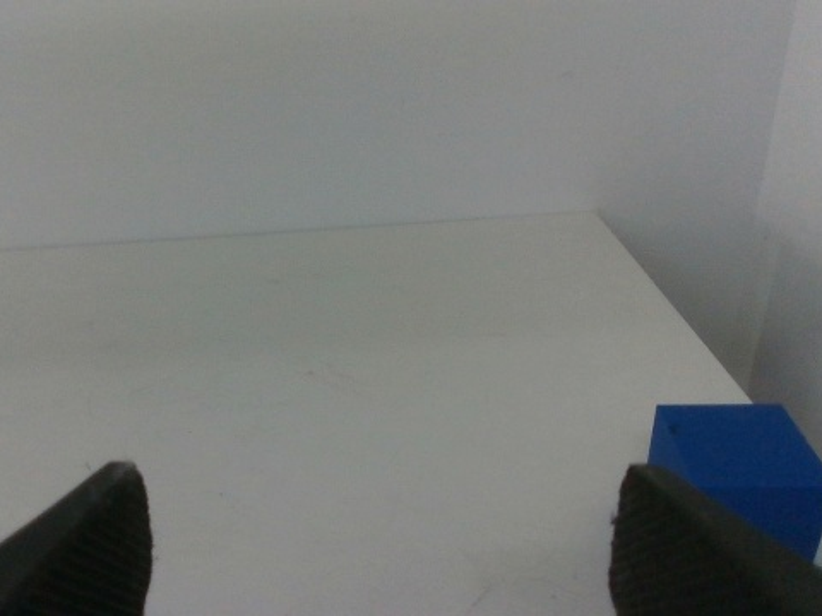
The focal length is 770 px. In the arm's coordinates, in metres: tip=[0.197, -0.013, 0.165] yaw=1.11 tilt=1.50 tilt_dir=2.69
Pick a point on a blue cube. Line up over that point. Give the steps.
Blue cube: pixel (742, 474)
Spot straight below the gripper: below the image
Offset right in the image: about 0.130 m
Offset up in the image: about 0.138 m
Image right, in the arm's axes = (cos(yaw), sin(yaw)) = (cos(1.11), sin(1.11)) = (0.445, 0.896)
Image up, in the arm's axes = (-sin(yaw), cos(yaw)) = (-0.896, 0.445)
Move = offset right * image right + offset up * image up = 0.130 * (0.445, 0.896) + 0.138 * (-0.896, 0.445) = (-0.066, 0.178) m
New position = tip + move = (0.197, -0.013) + (-0.066, 0.178) = (0.131, 0.165) m
Length of the move = sqrt((-0.066)^2 + 0.178^2) = 0.190 m
Lined up before moving (within 0.02 m)? 0.190 >= 0.02, so no
